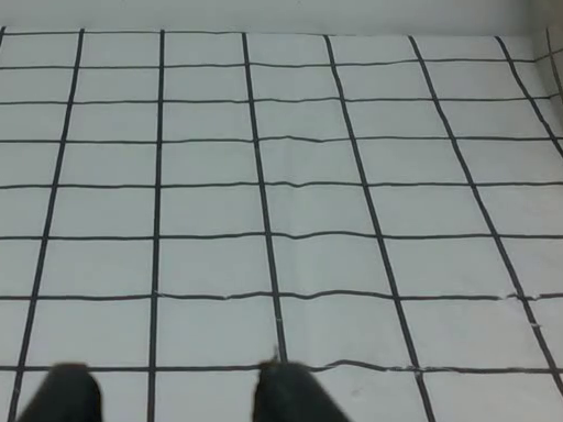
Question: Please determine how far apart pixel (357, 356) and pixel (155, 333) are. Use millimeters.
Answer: They're about 73 millimeters apart.

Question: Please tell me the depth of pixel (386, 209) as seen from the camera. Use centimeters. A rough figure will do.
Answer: That's 44 centimeters.

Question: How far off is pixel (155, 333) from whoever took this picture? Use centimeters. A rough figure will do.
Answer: Somewhere near 36 centimeters.

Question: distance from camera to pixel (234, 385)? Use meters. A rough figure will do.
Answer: It's about 0.34 meters away.

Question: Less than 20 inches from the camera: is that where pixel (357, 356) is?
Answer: yes

